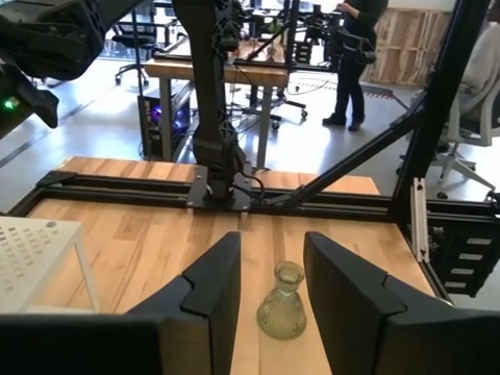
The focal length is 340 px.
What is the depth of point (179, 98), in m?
2.45
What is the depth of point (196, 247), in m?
0.62
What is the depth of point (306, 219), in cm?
70.9
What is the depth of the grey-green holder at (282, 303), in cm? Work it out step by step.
Actual size ≈ 10.9 cm
Opposite edges: (281, 261), (281, 340)
Size in pixels = 340 - 261 = 79 px
Depth = focal length · actual size / size in pixels = 340 · 10.9 / 79 = 46.9 cm
